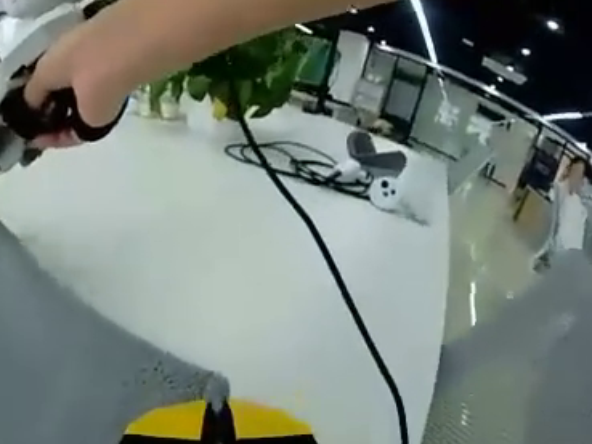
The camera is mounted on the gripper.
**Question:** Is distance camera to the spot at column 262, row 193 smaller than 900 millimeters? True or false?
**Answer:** true

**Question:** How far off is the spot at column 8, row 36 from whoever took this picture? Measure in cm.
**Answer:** The camera sees the spot at column 8, row 36 at a depth of 14.6 centimeters.

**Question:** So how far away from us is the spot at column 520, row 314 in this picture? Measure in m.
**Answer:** The range from the camera to the spot at column 520, row 314 is 0.280 meters.

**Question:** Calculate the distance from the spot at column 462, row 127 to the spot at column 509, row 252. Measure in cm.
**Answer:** The 3D distance between the spot at column 462, row 127 and the spot at column 509, row 252 comes to 293.9 centimeters.

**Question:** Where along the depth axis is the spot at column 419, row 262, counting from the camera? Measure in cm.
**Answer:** The distance between the lens and the spot at column 419, row 262 is 47.7 centimeters.

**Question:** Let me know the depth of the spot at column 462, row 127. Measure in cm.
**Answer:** The camera sees the spot at column 462, row 127 at a depth of 551.0 centimeters.

